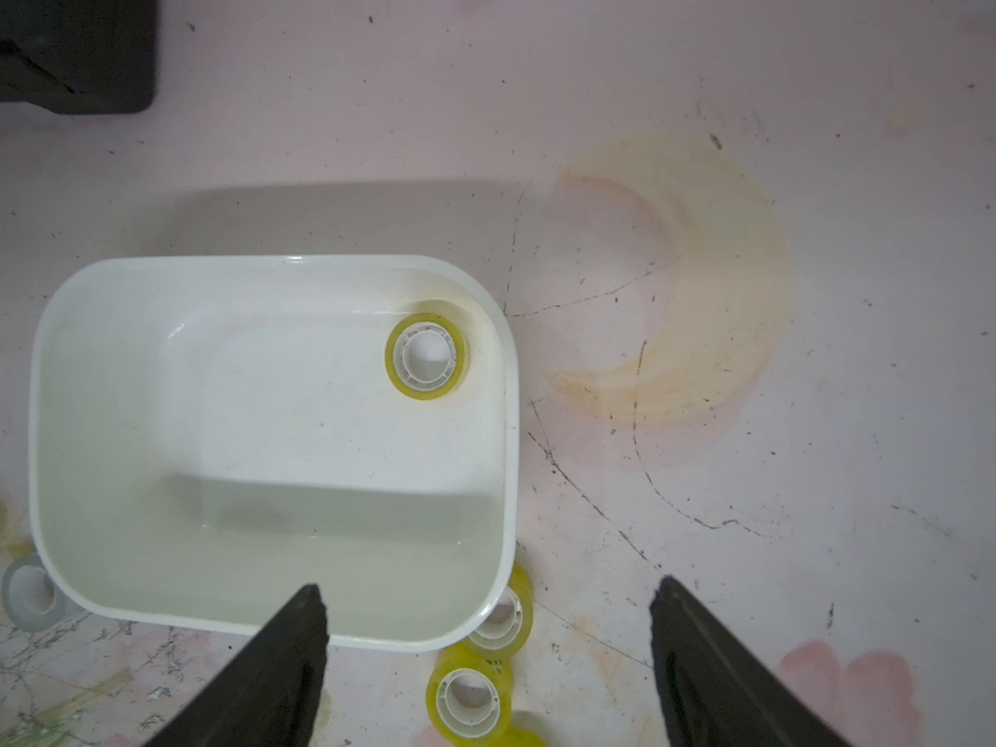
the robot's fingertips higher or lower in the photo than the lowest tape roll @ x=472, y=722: higher
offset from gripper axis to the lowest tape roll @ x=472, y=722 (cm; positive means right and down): (-0.8, 18.5)
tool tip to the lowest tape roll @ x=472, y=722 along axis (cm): 6.5
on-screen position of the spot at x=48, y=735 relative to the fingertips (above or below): below
